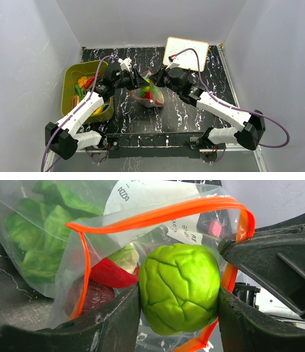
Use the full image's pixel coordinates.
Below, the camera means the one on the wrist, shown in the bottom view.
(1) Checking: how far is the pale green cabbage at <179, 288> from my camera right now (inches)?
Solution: 4.6 inches
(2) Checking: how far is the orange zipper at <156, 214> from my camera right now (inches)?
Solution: 4.5 inches
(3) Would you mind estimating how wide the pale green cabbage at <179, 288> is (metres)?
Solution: 0.053 metres
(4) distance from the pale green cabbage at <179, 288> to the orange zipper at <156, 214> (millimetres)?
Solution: 46 millimetres
